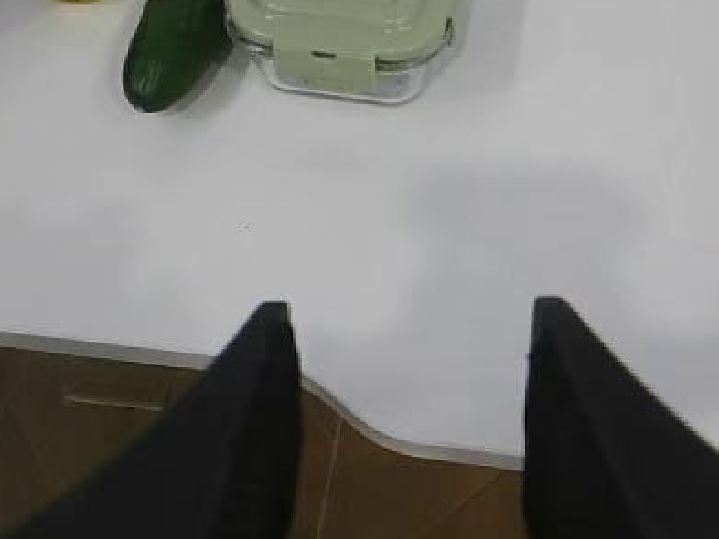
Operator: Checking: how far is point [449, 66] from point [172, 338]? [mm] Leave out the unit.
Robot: 190
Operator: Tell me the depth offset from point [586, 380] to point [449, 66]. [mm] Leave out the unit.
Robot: 352
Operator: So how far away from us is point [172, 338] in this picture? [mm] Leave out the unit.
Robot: 382
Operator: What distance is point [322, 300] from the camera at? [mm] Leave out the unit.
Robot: 385
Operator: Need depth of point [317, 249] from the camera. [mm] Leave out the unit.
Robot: 398
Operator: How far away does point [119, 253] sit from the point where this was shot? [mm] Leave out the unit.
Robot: 404
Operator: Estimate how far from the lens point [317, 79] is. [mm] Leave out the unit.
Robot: 415
